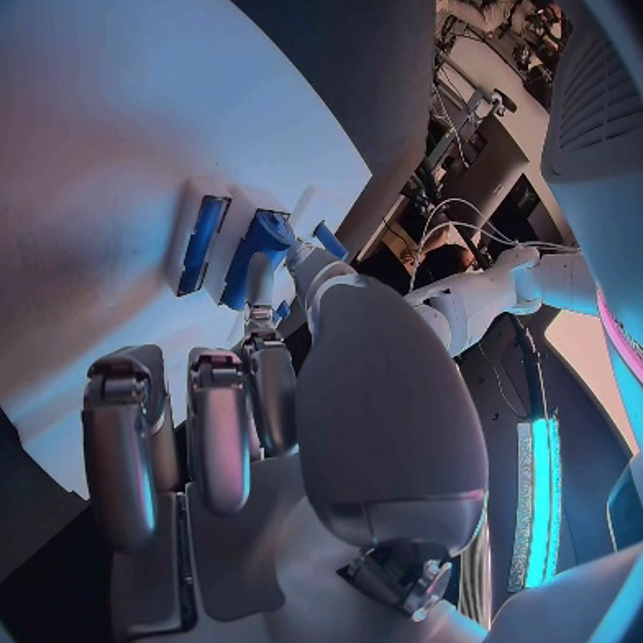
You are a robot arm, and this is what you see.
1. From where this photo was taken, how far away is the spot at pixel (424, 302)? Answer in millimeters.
363mm
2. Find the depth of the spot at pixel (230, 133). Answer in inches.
3.4in
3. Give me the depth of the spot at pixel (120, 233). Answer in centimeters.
6.7cm
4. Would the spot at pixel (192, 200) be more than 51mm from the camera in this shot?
yes
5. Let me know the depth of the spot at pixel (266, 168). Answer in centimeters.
12.5cm
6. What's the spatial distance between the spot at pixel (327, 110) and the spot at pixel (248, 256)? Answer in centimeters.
10.3cm
